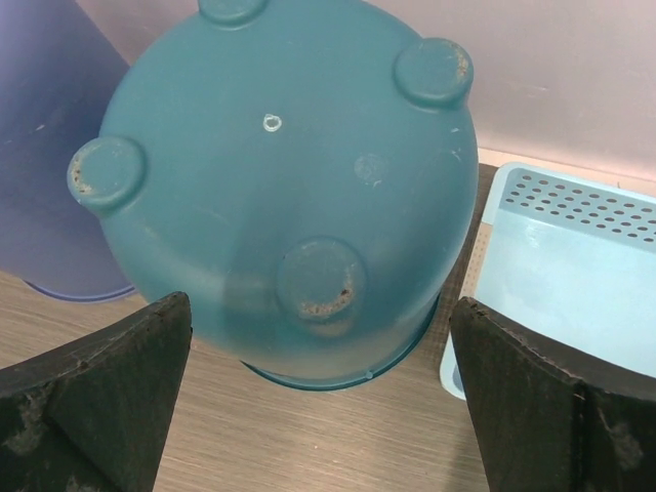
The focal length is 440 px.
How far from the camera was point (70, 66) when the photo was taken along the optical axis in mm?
283

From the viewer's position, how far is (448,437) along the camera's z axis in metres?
0.404

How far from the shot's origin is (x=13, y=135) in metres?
0.262

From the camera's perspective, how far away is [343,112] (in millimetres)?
201

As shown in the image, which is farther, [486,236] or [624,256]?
[624,256]

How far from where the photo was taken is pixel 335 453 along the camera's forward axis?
15.98 inches

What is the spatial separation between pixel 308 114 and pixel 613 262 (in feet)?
1.262

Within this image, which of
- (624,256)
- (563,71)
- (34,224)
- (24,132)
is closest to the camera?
(24,132)

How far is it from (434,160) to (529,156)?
0.341 m

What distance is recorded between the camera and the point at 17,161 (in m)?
0.272

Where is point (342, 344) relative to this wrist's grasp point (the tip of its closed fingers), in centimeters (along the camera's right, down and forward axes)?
(1.0, 2.5, 5.2)

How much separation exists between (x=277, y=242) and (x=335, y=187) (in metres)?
0.034

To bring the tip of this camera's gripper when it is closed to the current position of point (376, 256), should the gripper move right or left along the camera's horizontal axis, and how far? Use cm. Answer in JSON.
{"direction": "right", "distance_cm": 2.4}

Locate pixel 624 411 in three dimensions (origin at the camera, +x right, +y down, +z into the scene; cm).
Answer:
(4.3, 2.4, 6.3)

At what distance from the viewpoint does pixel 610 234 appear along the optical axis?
435 millimetres

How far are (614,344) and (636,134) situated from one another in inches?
7.90

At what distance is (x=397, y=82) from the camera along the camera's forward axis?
203 mm

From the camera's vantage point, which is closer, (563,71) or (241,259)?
(241,259)

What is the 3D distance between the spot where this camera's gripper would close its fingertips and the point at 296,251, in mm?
37

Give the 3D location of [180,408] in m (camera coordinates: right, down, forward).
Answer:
(-0.143, 0.158, 0.427)

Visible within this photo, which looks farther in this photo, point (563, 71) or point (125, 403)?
point (563, 71)

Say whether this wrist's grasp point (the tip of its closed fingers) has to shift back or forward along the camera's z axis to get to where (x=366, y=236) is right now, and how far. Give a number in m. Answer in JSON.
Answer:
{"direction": "forward", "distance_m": 0.040}

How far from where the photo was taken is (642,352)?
1.352ft

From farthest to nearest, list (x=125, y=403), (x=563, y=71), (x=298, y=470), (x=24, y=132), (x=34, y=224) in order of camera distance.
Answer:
(x=298, y=470)
(x=563, y=71)
(x=34, y=224)
(x=24, y=132)
(x=125, y=403)

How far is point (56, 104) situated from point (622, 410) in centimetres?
32.2

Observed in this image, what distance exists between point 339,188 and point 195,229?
0.065m

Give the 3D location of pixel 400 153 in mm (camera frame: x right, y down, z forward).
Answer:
(32, -41, 196)
